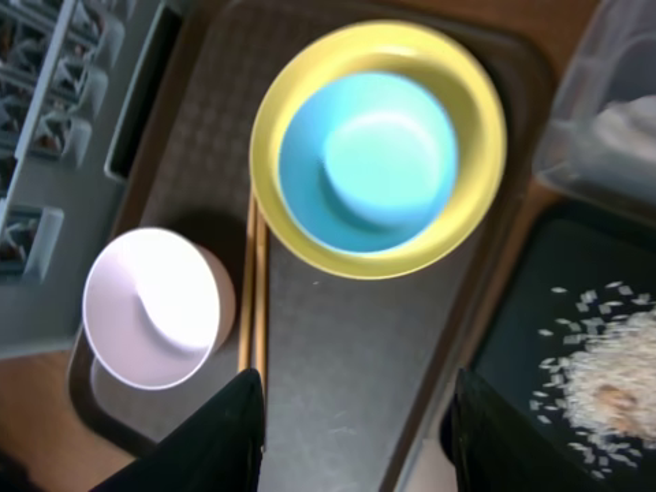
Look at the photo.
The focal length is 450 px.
For the TCP to reach the yellow plate @ column 403, row 48, what translation is needed in the TCP frame, in centimetres?
3.6 cm to the right, 6.7 cm up, 28.3 cm forward
What lateral offset do the fingertips have to make up to be aligned with the light-blue bowl @ column 366, row 168, in centimetres?
0.9 cm to the right
How much distance separates the camera from the white cup @ column 157, row 289, in centimetres?
37.0 cm
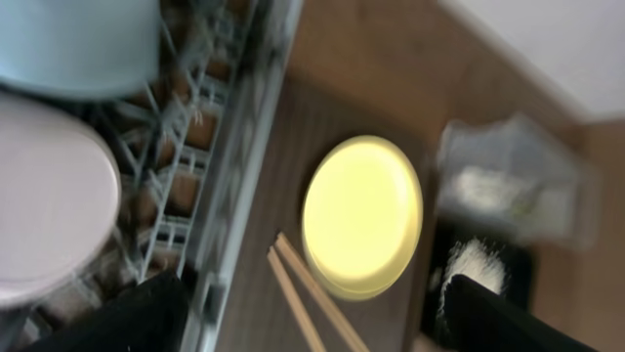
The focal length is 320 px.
For the TCP to reach the dish rack @ column 220, row 83, what translation is needed in the TCP frame, in centimetres?
8.8 cm to the left, 2.0 cm up, 23.0 cm forward
